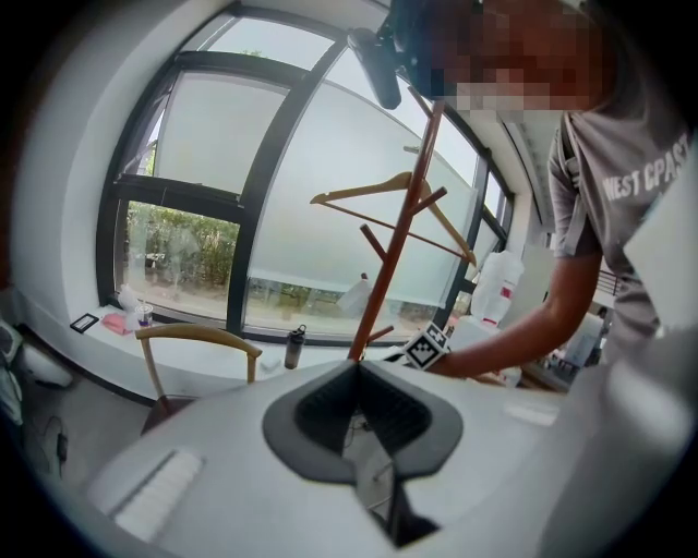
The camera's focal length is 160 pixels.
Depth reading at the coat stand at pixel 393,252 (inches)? Approx. 14.1 inches.
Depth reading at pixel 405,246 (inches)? Approx. 45.1 inches.
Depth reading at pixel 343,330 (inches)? Approx. 46.1 inches.
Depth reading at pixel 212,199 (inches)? Approx. 22.3 inches.
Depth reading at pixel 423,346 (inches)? Approx. 11.8 inches.
